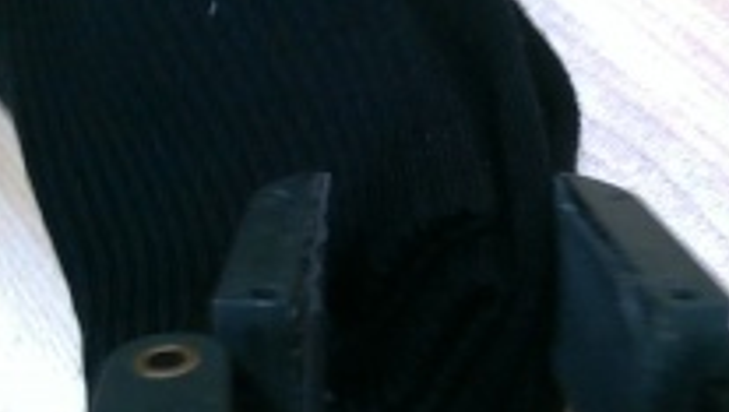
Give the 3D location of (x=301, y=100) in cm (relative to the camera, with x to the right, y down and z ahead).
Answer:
(-1.0, -1.6, 11.7)

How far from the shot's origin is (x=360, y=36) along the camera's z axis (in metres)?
0.117

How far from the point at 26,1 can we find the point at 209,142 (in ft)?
0.158

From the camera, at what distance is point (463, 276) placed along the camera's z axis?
0.101 meters

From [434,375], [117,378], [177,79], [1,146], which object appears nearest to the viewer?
[117,378]

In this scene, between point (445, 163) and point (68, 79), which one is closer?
point (445, 163)

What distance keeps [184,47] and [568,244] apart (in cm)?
7.2

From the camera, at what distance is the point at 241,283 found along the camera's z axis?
2.97 inches

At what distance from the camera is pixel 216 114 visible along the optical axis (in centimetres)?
12.2

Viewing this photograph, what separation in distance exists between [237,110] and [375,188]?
2.8 cm

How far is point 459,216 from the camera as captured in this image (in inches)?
4.02

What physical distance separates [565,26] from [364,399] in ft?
0.241

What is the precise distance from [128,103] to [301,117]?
32mm

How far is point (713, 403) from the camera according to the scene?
6.8cm

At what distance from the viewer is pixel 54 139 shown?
0.133 m

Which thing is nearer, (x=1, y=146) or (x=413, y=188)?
(x=413, y=188)

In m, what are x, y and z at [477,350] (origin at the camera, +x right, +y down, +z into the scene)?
(0.015, 0.019, 0.100)

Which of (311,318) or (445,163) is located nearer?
(311,318)

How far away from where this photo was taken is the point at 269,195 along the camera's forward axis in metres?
0.096

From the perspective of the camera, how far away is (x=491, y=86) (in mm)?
108

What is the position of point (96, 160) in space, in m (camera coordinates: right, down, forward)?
(-0.045, -0.008, 0.129)

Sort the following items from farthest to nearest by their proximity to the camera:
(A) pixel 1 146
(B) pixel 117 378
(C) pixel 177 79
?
(A) pixel 1 146
(C) pixel 177 79
(B) pixel 117 378
